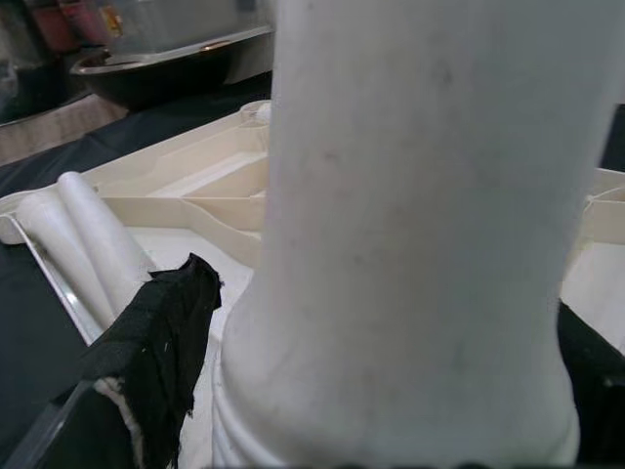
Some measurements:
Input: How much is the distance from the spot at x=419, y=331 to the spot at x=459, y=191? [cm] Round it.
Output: 2
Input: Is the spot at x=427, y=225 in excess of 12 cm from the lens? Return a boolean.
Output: false
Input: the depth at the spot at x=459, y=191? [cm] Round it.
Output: 6
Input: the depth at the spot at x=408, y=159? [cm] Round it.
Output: 6
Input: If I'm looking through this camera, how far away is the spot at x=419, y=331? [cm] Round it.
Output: 6
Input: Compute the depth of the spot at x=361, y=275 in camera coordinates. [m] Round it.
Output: 0.06
